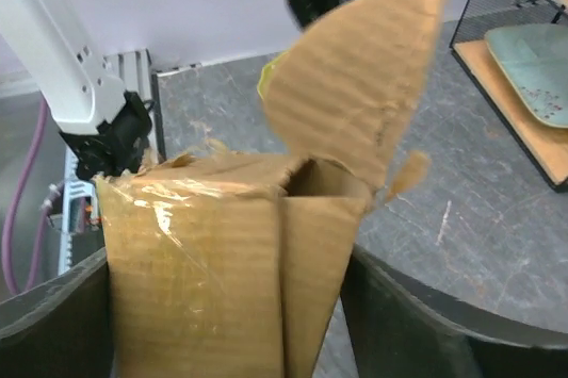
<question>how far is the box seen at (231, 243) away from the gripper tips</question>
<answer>0.039 meters</answer>
